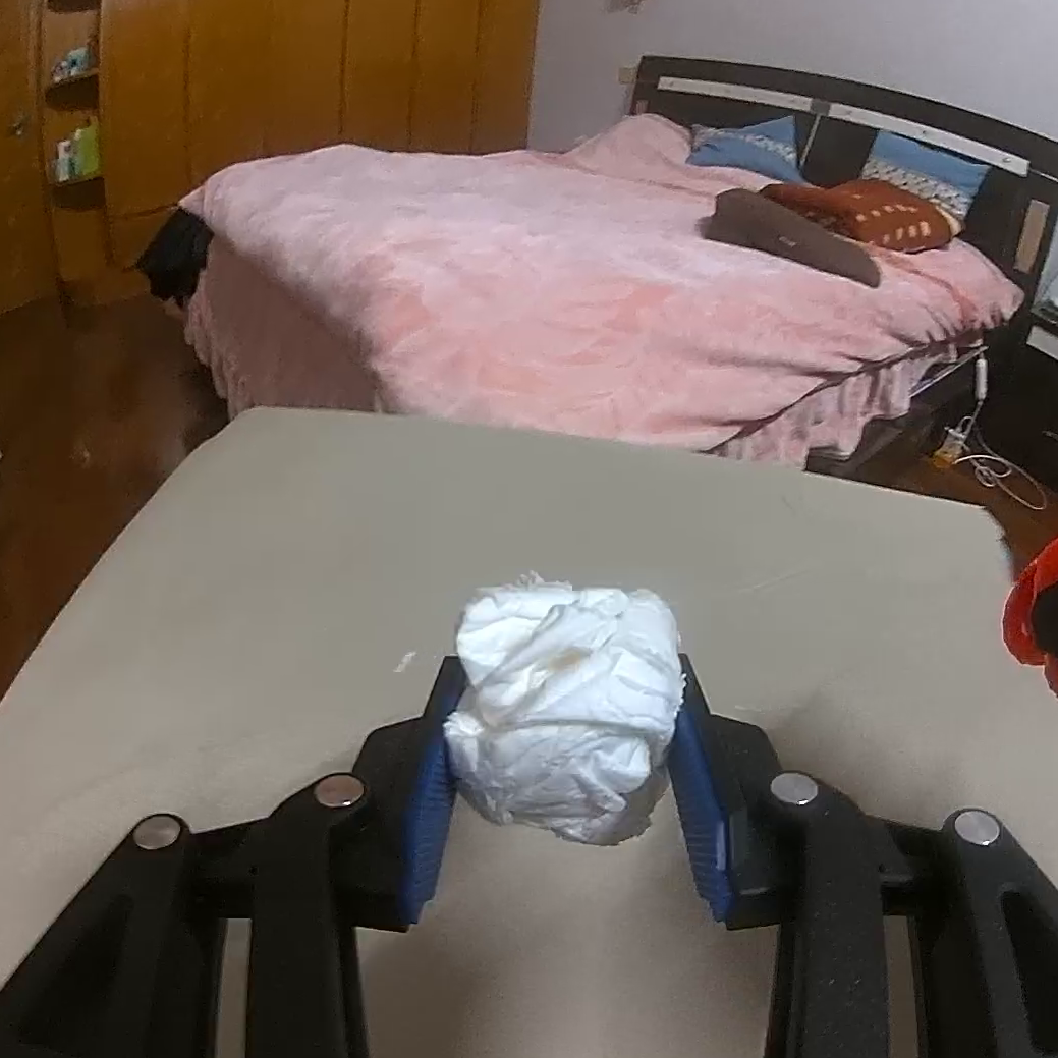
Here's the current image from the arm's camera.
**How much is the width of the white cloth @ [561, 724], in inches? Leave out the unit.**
1.3

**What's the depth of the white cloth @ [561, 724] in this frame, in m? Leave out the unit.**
0.087

